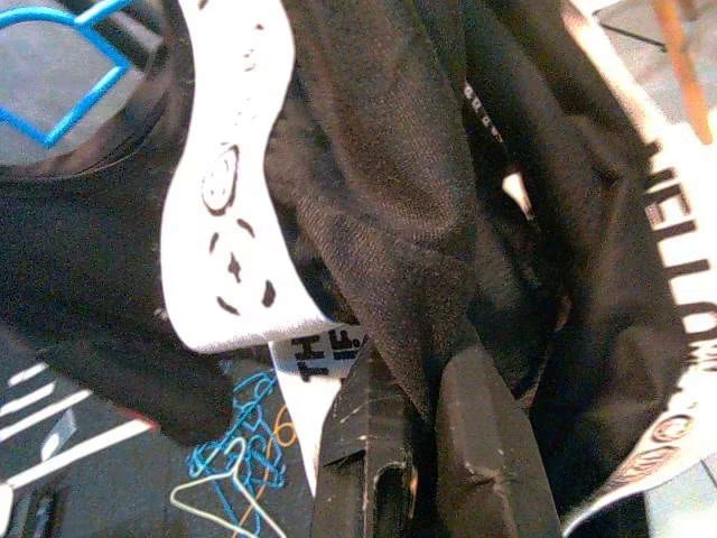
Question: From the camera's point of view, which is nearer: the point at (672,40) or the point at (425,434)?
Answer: Of the point at (672,40) and the point at (425,434), the lower depth value goes to the point at (425,434).

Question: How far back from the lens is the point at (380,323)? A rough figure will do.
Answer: Along the camera's viewing axis, the point at (380,323) is 3 inches out.

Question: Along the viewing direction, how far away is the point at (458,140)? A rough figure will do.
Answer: The z-distance from the camera to the point at (458,140) is 3 inches.

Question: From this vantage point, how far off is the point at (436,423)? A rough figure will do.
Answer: Seen from the camera, the point at (436,423) lies at a depth of 3 inches.

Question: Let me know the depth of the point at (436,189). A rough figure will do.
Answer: The distance between the camera and the point at (436,189) comes out to 3 inches.

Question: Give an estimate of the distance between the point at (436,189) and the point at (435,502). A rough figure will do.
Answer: Measured in 3D, the distance from the point at (436,189) to the point at (435,502) is 2 inches.

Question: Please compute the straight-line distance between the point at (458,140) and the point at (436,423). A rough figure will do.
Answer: The real-world distance between the point at (458,140) and the point at (436,423) is approximately 2 inches.

